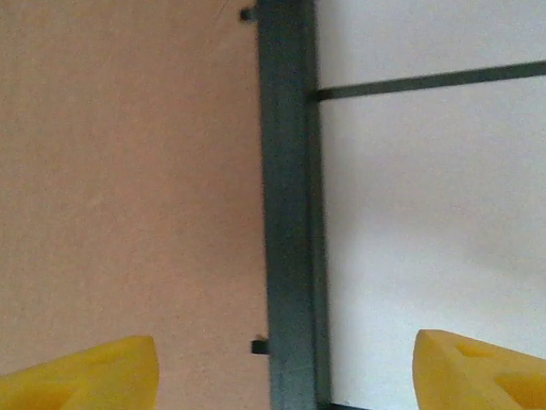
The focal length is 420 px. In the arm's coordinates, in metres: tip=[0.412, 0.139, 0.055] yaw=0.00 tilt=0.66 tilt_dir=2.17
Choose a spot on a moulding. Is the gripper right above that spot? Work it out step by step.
Moulding: pixel (290, 208)
Spot straight below the gripper: (336, 318)
Error right in the image ~ -0.012 m
Error up in the image ~ 0.034 m
Image right, in the arm's axes = (cos(yaw), sin(yaw)) = (cos(0.00), sin(0.00)) = (1.000, 0.000)
Image up, in the arm's axes = (-sin(yaw), cos(yaw)) = (0.000, 1.000)
Move = error right * image right + error up * image up = -0.012 * (1.000, 0.000) + 0.034 * (0.000, 1.000) = (-0.012, 0.034) m
New position = tip + move = (0.412, 0.139) + (-0.012, 0.034) = (0.400, 0.173) m
Length of the move = sqrt((-0.012)**2 + 0.034**2) = 0.036 m
Lined up (within 0.02 m)? 0.036 >= 0.02, so no
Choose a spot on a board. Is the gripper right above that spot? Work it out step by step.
Board: pixel (95, 154)
Spot straight below the gripper: (336, 318)
Error right in the image ~ -0.099 m
Error up in the image ~ 0.059 m
Image right, in the arm's axes = (cos(yaw), sin(yaw)) = (cos(0.00), sin(0.00)) = (1.000, 0.000)
Image up, in the arm's axes = (-sin(yaw), cos(yaw)) = (0.000, 1.000)
Move = error right * image right + error up * image up = -0.099 * (1.000, 0.000) + 0.059 * (0.000, 1.000) = (-0.099, 0.059) m
New position = tip + move = (0.412, 0.139) + (-0.099, 0.059) = (0.313, 0.198) m
Length of the move = sqrt((-0.099)**2 + 0.059**2) = 0.115 m
Lined up (within 0.02 m)? 0.115 >= 0.02, so no
